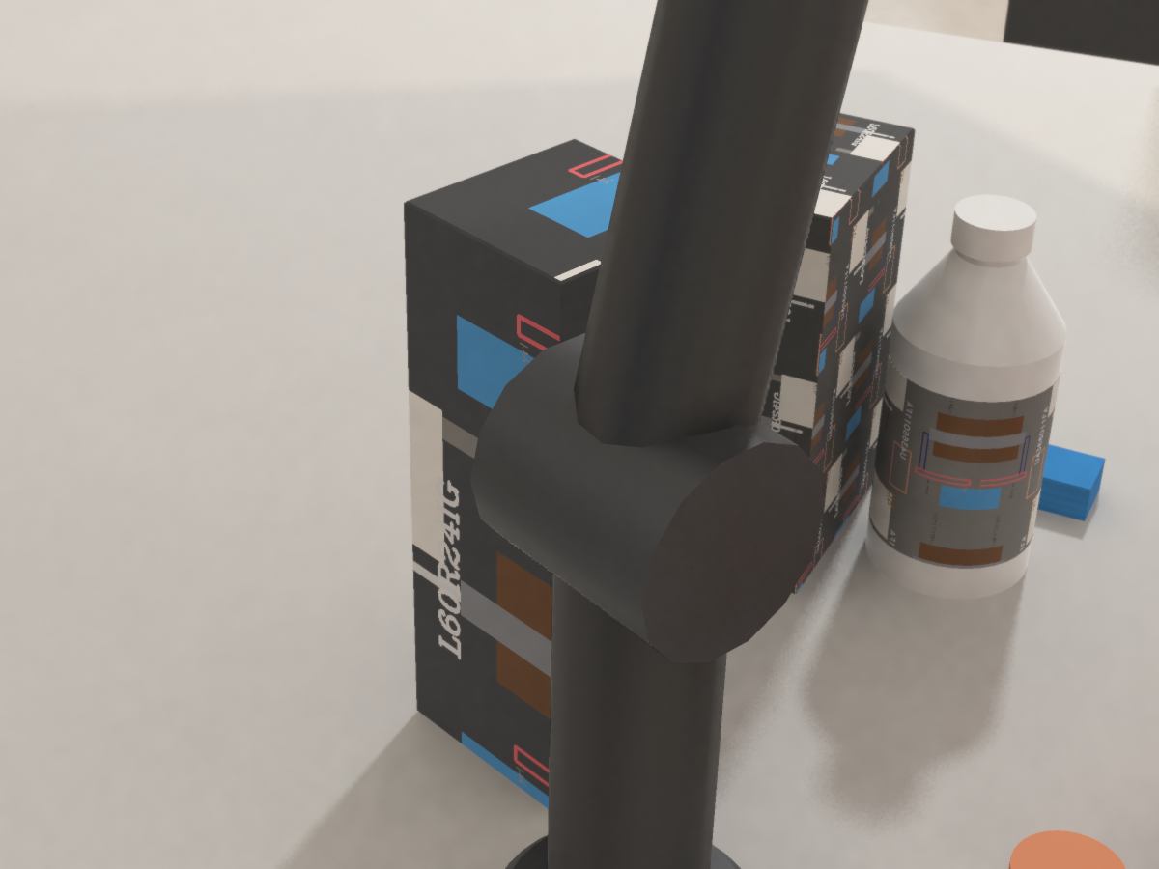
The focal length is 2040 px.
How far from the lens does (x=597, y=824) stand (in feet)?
1.87

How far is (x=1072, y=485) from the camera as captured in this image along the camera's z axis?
2.796ft

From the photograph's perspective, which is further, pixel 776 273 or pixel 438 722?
pixel 438 722

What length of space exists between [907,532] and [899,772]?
0.379 feet

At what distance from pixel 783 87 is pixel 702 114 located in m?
0.02

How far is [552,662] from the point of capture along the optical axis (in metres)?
0.56

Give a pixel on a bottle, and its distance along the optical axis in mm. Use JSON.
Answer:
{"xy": [967, 411], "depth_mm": 764}

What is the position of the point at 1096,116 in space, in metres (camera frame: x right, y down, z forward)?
(0.309, -0.190, 1.220)

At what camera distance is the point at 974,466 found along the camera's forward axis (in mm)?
777

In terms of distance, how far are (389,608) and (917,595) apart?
209mm

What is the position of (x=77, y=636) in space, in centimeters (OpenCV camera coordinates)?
(-19.1, 7.7, 77.8)

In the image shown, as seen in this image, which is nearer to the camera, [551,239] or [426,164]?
[551,239]

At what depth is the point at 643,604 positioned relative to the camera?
49.9 cm

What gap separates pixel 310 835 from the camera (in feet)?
2.26

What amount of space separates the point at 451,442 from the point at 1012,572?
266mm

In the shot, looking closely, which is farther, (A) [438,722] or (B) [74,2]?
(B) [74,2]

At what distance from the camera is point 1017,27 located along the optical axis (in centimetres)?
241.1

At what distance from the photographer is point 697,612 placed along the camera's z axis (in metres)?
0.52
